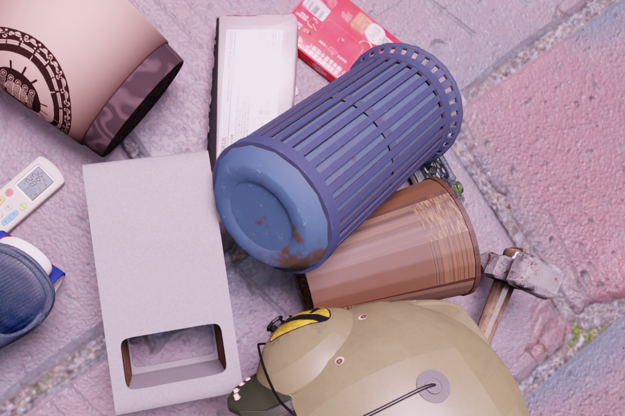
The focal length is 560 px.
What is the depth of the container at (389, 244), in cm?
59.8
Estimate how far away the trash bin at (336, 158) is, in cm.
53.8
